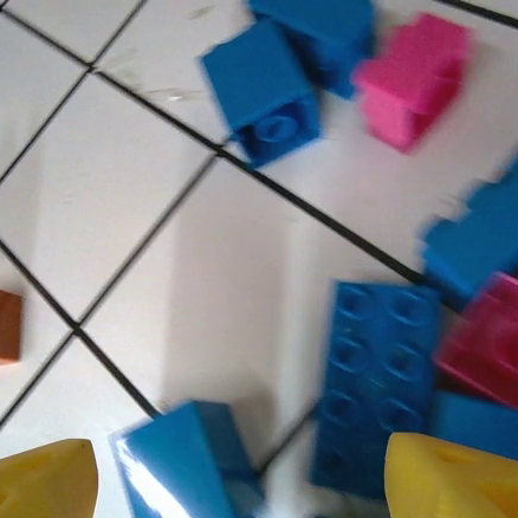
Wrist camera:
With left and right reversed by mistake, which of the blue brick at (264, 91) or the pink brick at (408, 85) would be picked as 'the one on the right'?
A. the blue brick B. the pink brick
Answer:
A
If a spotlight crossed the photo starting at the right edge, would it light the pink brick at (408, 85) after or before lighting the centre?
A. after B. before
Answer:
B
